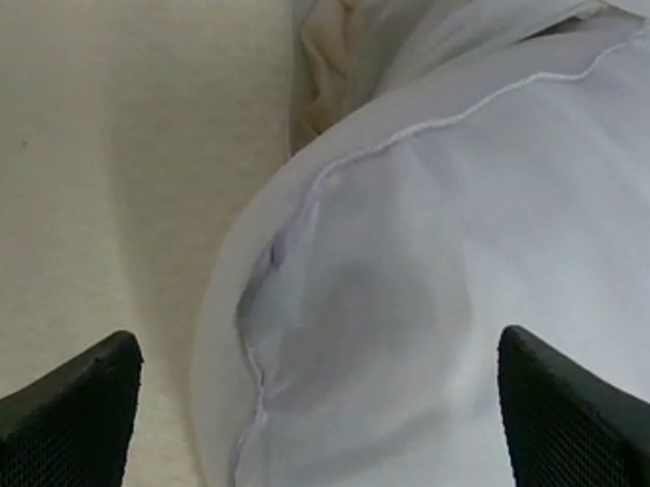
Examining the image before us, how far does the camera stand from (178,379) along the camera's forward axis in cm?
33.4

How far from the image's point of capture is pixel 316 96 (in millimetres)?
430

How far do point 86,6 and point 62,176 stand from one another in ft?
0.23

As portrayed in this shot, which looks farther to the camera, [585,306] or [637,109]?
[637,109]

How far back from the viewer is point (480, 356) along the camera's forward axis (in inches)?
7.53

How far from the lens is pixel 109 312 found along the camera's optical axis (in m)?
0.32

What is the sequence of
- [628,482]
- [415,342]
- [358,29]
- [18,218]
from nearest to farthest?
[628,482]
[415,342]
[18,218]
[358,29]

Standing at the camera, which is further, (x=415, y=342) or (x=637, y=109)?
(x=637, y=109)

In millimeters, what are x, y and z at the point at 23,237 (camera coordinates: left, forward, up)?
(122, 302, 2)

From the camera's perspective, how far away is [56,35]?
297 mm

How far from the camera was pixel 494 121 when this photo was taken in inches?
8.77

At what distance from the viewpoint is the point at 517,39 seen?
0.32 metres

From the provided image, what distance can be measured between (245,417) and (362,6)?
0.31 m

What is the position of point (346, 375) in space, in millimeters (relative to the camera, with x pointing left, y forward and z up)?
(-6, 192, -34)

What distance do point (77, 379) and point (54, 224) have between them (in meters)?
0.21

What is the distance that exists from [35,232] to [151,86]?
0.260 ft

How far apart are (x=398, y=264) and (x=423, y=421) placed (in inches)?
1.59

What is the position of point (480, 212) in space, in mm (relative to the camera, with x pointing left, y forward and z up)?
(-42, 204, 8)

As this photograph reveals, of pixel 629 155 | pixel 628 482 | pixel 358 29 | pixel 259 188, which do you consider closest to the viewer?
pixel 628 482

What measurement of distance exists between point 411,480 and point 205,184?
0.19 metres

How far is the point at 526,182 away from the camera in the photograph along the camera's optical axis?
21.7 cm

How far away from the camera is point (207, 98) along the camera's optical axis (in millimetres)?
342
